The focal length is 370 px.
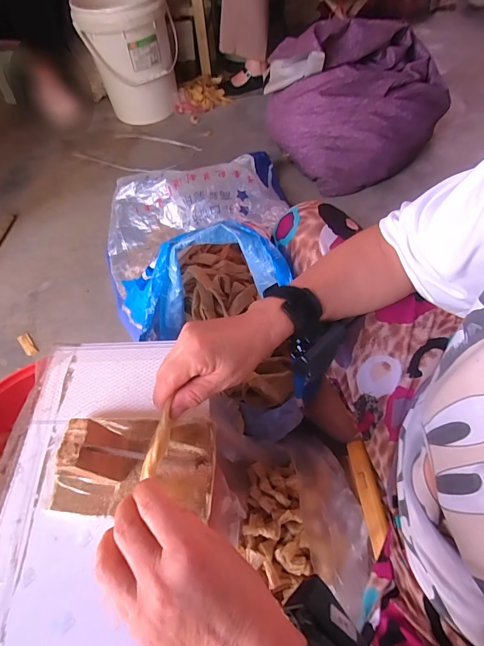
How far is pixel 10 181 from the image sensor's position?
127.6cm

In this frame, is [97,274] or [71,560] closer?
[71,560]

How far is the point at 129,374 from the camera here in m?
0.407

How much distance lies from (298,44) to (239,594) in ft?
4.127

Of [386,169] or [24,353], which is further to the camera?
[386,169]

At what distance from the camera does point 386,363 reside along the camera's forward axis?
17.53 inches

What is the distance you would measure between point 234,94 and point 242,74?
0.072 metres

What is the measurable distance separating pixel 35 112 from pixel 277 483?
1.596m

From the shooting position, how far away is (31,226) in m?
1.102

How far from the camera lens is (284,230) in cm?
45.9

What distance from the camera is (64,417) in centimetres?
38.6

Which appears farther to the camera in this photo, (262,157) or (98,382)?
(262,157)

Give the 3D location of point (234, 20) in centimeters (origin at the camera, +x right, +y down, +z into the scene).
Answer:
(-2.4, -101.6, 123.0)

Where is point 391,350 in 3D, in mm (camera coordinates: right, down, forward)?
(180, 33, 441)

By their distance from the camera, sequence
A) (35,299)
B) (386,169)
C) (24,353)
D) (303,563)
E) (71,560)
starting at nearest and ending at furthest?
1. (71,560)
2. (303,563)
3. (24,353)
4. (35,299)
5. (386,169)

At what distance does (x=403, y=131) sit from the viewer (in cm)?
101.8

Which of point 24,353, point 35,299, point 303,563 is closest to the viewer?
point 303,563

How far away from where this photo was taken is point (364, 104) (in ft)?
3.267

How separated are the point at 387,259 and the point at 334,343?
0.101 m

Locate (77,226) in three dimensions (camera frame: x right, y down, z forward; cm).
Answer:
(-49.3, -28.8, 109.5)

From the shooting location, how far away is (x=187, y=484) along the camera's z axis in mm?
326

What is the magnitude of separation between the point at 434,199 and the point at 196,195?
67.4 cm

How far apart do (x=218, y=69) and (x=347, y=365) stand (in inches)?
62.88
